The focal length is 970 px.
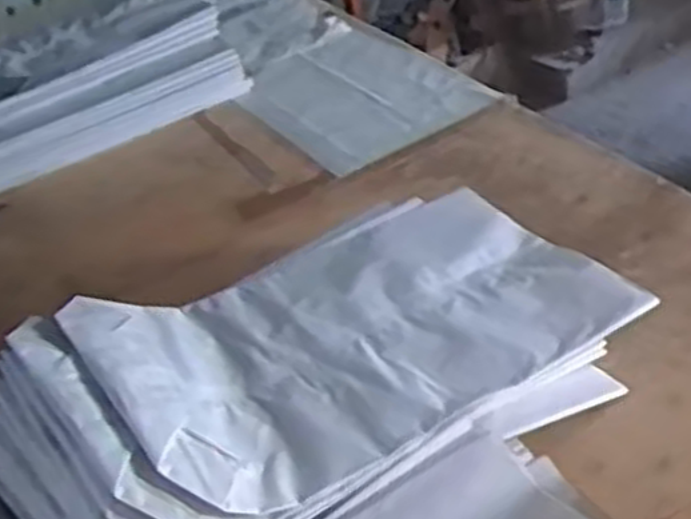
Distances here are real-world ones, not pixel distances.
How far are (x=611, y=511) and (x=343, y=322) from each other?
376mm

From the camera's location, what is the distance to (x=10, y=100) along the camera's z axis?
2.027 m

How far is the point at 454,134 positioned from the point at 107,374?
33.59 inches

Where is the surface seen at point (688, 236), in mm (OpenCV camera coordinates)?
(475, -31, 1361)

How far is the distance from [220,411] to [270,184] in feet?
2.190

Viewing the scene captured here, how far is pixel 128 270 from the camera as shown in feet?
4.925

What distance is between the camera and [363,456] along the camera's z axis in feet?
3.287

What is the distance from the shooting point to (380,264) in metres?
1.276

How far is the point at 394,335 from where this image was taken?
1156 mm

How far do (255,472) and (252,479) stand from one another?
10 mm

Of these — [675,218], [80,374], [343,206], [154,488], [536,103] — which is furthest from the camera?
[536,103]

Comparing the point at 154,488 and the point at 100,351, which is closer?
the point at 154,488

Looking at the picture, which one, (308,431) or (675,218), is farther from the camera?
(675,218)

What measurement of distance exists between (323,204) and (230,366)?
503 mm

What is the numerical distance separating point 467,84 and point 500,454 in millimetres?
1018

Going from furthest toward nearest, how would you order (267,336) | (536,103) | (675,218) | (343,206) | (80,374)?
1. (536,103)
2. (343,206)
3. (675,218)
4. (267,336)
5. (80,374)

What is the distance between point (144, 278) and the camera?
1.495 m

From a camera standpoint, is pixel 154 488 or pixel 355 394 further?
pixel 355 394

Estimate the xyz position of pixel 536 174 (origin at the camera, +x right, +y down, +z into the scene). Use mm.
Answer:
(307, -137, 1568)

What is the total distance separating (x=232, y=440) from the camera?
3.307ft

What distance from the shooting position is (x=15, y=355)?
1.033 m

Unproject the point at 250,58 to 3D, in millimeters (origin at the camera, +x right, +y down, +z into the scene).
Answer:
(-200, -422, 2030)

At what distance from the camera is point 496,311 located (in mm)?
1174
